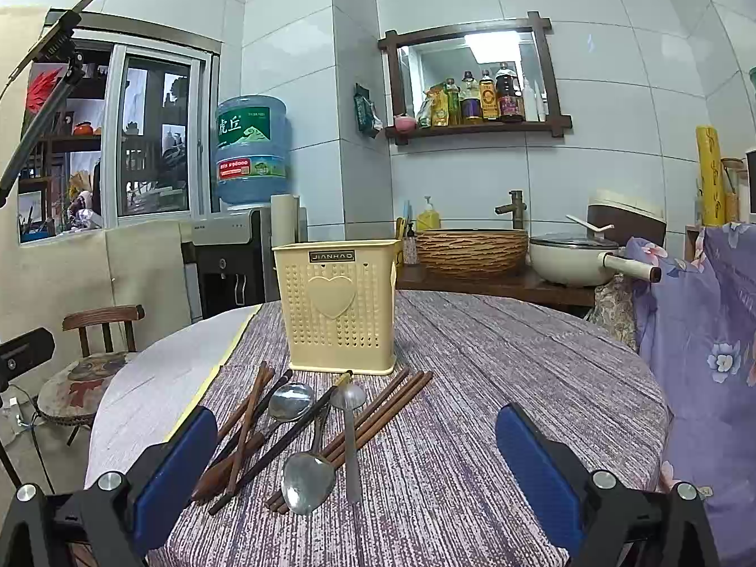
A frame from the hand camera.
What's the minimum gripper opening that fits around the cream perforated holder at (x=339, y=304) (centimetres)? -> It measures about 13.5 centimetres.
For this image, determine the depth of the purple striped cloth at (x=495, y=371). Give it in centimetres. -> That's 39.1 centimetres.
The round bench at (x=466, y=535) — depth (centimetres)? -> The depth is 17.0 centimetres.
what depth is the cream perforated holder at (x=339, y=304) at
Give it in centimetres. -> Its depth is about 39.8 centimetres.
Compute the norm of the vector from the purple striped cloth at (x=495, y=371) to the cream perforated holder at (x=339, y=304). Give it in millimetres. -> Roughly 204 millimetres in a straight line.
